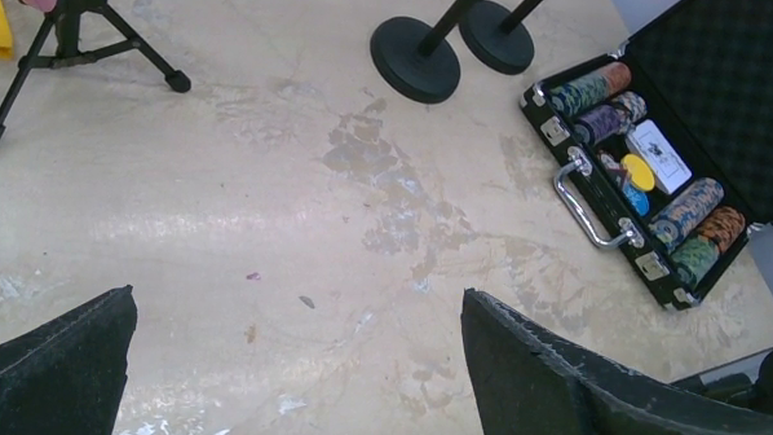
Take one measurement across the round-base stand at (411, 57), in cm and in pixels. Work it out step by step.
Real size ≈ 10.6 cm
Endpoints: (378, 26), (450, 93)
Apparent size = √((450 − 378)² + (93 − 26)²) = 98 px
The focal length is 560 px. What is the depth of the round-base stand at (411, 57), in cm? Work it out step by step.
Depth = focal length × real size / apparent size = 560 × 10.6 / 98 = 60.6 cm
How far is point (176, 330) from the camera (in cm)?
38.7
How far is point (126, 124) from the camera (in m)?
0.440
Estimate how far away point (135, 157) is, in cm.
43.0
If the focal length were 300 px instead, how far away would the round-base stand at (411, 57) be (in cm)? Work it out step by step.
Depth = focal length × real size / apparent size = 300 × 10.6 / 98 = 32.4 cm
